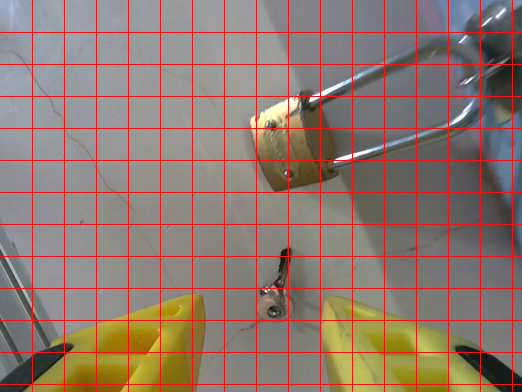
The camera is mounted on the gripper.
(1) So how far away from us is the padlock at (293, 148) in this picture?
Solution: 10.6 centimetres
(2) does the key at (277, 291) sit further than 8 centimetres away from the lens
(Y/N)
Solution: Y
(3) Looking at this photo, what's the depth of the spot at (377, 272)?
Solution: 12.6 centimetres
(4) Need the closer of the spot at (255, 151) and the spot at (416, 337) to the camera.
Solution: the spot at (416, 337)
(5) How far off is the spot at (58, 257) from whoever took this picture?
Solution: 17.3 centimetres
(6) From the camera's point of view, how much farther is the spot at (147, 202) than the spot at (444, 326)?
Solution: 2.7 centimetres
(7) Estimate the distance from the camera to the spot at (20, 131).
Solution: 16.3 centimetres
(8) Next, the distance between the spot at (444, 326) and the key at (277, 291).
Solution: 6.6 centimetres
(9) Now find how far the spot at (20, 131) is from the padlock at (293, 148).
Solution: 14.6 centimetres
